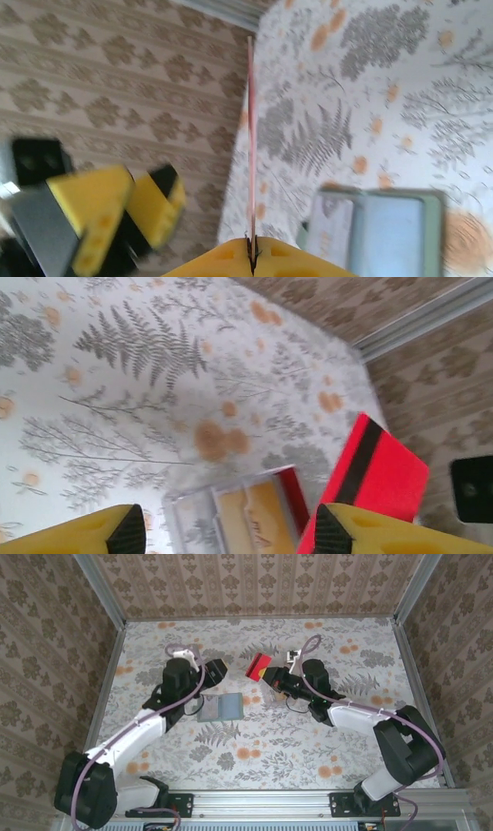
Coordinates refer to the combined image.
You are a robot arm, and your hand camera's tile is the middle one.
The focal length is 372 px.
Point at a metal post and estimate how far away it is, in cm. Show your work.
Pixel: (448, 309)
Edge pixels: (438, 297), (450, 320)
Size in pixels = √((450 - 438)² + (320 - 297)²) = 26 px
Physical size ≈ 5.3 cm
Distance = focal length · physical size / size in pixels = 372 · 5.3 / 26 = 75.8 cm
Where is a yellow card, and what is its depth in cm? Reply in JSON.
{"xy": [253, 537], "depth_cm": 31.6}
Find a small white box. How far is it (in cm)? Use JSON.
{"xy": [484, 490], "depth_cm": 22.5}
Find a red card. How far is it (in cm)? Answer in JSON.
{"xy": [386, 480], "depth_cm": 18.9}
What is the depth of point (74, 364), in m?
0.317
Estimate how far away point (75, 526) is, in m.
0.077
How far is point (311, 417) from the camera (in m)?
0.556
